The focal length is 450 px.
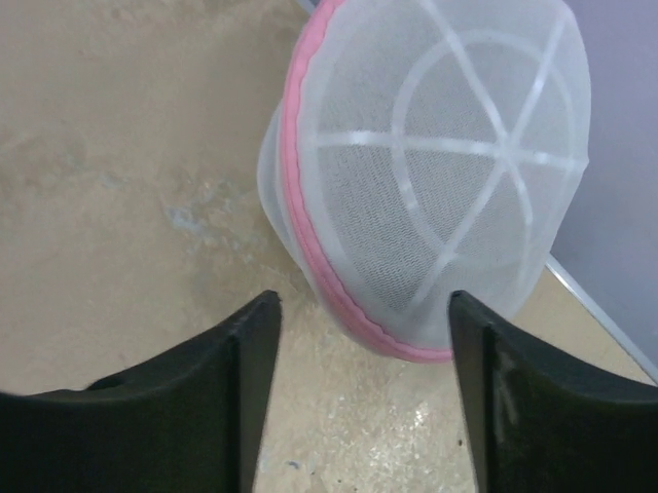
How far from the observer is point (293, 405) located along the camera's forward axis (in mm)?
254

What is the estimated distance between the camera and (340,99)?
15.2cm

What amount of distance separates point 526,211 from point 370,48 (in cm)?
8.7

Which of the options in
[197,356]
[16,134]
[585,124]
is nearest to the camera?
[197,356]

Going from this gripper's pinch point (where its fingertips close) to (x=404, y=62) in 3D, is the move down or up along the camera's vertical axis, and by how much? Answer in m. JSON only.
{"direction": "up", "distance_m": 0.082}

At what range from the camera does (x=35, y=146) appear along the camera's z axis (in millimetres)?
256

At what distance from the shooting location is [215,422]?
8.6 centimetres

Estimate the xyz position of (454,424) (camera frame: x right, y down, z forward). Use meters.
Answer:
(0.079, 0.112, 0.270)

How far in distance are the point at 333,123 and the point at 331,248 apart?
0.04 meters

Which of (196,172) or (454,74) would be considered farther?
(196,172)

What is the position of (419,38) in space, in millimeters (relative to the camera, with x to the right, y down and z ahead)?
(32, -74, 156)

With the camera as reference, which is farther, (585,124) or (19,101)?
(19,101)

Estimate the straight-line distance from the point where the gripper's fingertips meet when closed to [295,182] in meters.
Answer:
0.05

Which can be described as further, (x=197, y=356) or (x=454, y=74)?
(x=454, y=74)

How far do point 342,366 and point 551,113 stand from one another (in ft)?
0.57

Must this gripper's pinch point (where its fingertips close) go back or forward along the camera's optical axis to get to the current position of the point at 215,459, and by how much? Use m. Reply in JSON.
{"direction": "back", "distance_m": 0.062}

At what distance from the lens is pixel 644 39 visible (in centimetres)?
19.3

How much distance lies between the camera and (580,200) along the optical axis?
279mm

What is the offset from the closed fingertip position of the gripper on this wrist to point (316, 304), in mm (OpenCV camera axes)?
(-19, 17, 120)

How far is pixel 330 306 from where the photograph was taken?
158mm

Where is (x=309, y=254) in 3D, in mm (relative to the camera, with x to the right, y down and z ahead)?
(-6, 3, 153)

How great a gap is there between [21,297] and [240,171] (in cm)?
13.1

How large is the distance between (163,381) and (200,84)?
24.4cm

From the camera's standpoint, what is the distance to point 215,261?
26.2 cm

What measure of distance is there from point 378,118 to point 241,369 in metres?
0.10

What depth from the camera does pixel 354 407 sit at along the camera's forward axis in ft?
0.85

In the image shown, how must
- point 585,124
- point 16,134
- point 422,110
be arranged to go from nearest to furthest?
1. point 422,110
2. point 585,124
3. point 16,134
